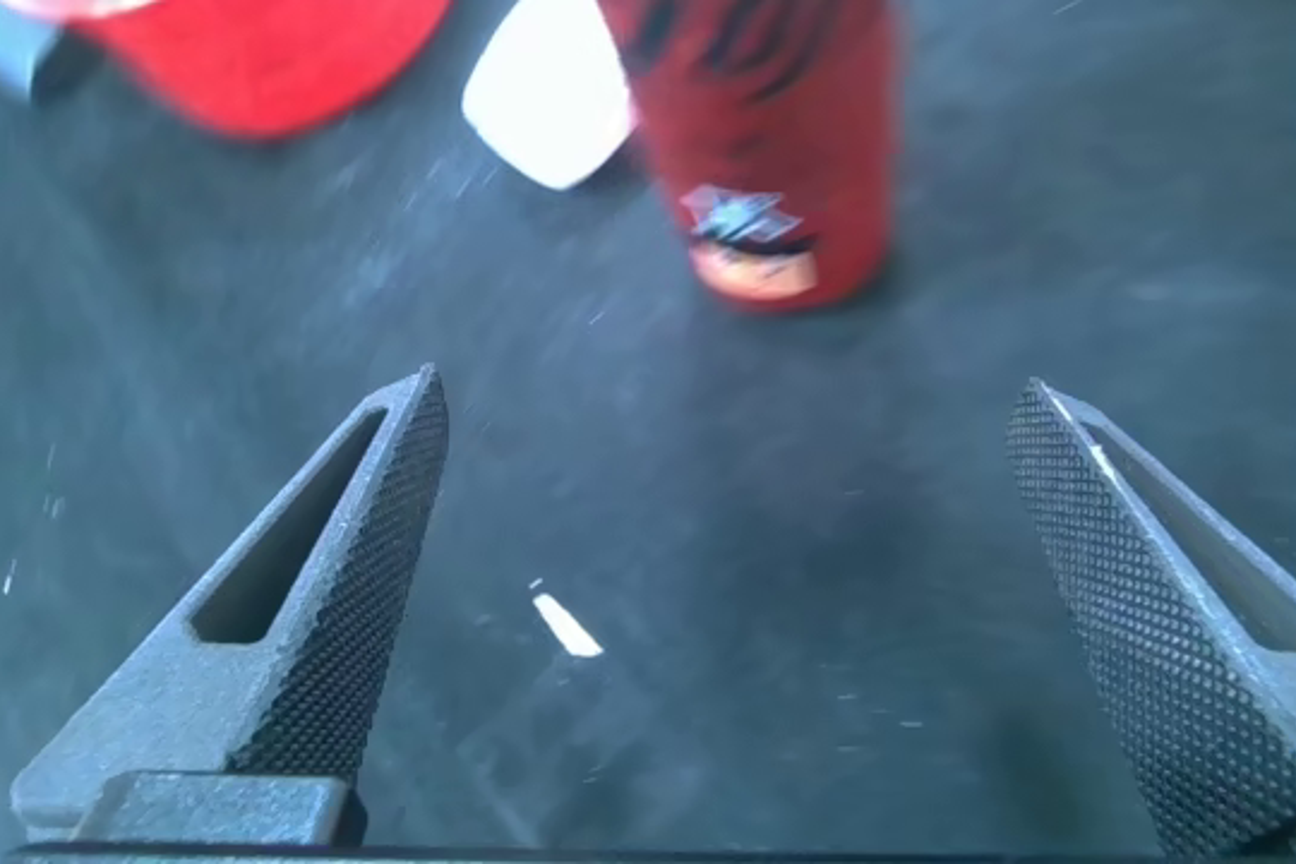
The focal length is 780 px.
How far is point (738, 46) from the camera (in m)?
0.115
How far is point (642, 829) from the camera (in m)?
0.194
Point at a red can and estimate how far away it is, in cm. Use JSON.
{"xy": [762, 75], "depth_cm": 12.1}
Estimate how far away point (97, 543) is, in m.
0.254
